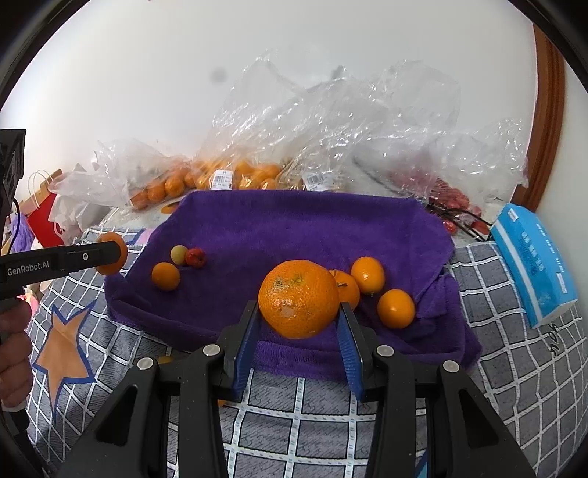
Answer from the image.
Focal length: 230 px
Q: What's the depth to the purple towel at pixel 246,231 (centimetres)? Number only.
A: 28.7
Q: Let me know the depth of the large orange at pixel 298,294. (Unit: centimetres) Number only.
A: 10.1
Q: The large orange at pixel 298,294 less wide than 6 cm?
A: yes
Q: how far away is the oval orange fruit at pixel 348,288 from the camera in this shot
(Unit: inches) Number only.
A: 6.9
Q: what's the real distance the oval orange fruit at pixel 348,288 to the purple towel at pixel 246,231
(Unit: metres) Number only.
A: 0.163
